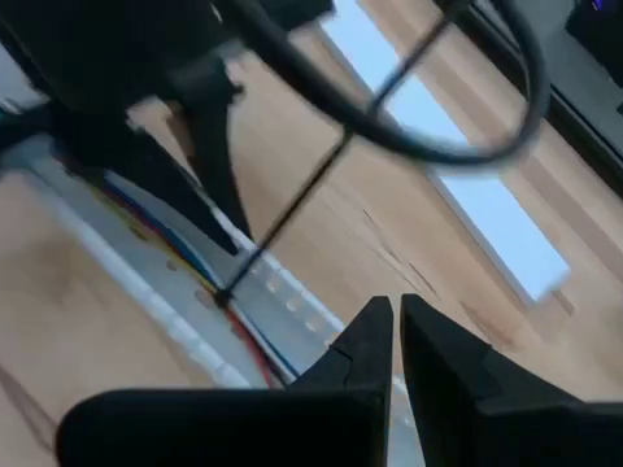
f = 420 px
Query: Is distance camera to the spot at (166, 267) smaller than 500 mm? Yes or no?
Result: Yes
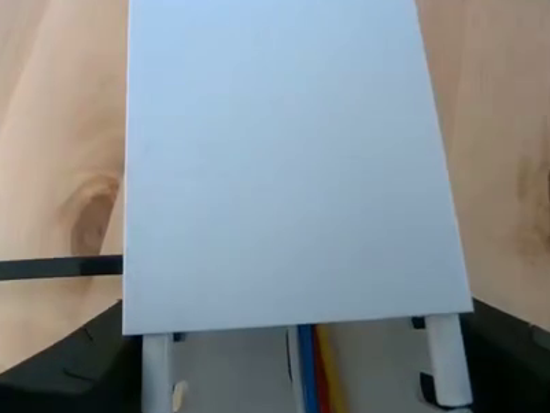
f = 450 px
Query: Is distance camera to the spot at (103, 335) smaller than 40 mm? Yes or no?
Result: No
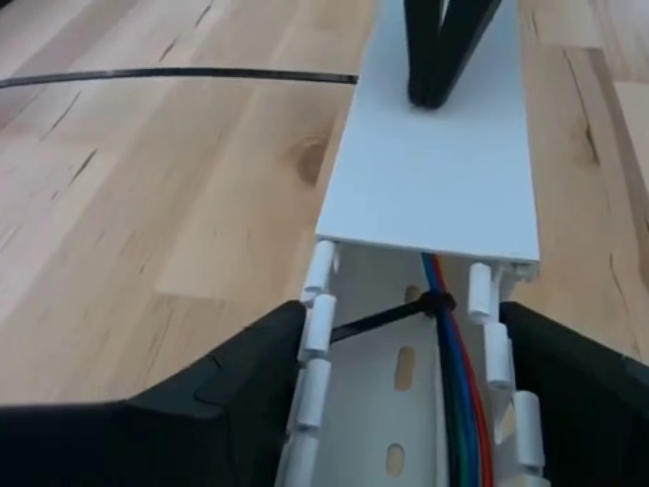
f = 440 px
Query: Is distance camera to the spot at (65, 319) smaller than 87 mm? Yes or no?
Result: No
